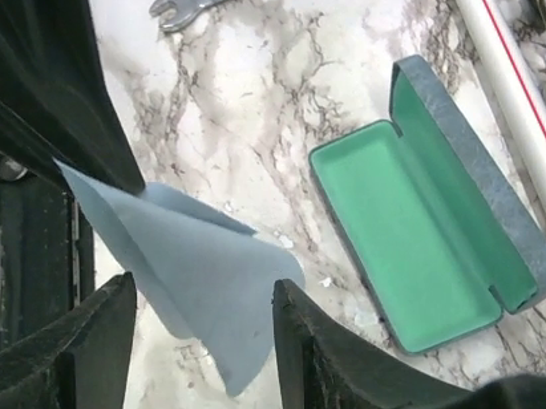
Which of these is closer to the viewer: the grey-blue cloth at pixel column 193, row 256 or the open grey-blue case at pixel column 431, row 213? The grey-blue cloth.
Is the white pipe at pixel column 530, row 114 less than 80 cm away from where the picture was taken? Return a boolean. True
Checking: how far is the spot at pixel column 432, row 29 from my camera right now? Roughly 43.8 cm.
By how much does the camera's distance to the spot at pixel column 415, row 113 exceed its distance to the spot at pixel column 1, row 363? Roughly 26.1 cm.
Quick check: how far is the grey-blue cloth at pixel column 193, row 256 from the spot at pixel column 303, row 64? Roughly 33.2 cm.
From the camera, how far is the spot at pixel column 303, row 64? Roughly 44.6 cm.
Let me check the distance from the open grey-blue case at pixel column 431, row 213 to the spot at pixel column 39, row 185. Roughly 32.3 cm.
